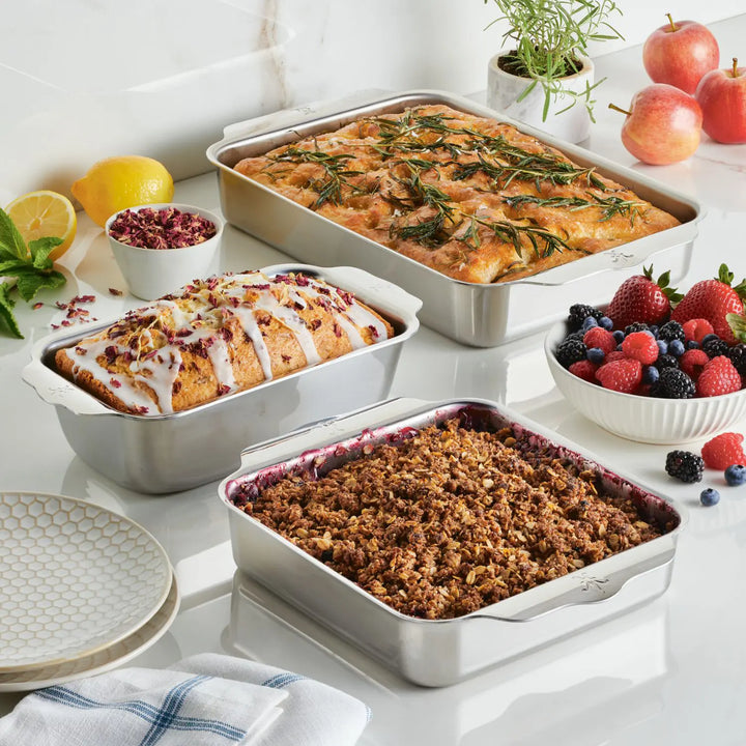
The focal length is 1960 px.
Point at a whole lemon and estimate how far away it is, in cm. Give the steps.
Position in the image: (122, 185)
Edge pixels: (74, 196), (170, 174)
Apparent size = √((170 - 74)² + (196 - 174)²) = 98 px
Real size ≈ 8.0 cm
Depth = focal length × real size / apparent size = 1960 × 8.0 / 98 = 160.0 cm
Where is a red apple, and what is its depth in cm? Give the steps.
Position in the image: (661, 124)
Edge pixels: (626, 147), (696, 102)
Apparent size = √((696 - 626)² + (147 - 102)²) = 83 px
Real size ≈ 7.5 cm
Depth = focal length × real size / apparent size = 1960 × 7.5 / 83 = 177.1 cm
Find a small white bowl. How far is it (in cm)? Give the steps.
Position in the image: (164, 261)
Edge pixels: (121, 271), (220, 239)
Apparent size = √((220 - 121)² + (271 - 239)²) = 104 px
Real size ≈ 7.9 cm
Depth = focal length × real size / apparent size = 1960 × 7.9 / 104 = 148.9 cm
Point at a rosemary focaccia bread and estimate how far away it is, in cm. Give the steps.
Position in the image: (456, 192)
Edge pixels: (241, 161), (677, 223)
Apparent size = √((677 - 241)² + (223 - 161)²) = 440 px
Real size ≈ 34.8 cm
Depth = focal length × real size / apparent size = 1960 × 34.8 / 440 = 155.0 cm
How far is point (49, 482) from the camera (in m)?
1.317
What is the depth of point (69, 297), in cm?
153.5
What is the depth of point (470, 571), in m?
1.158
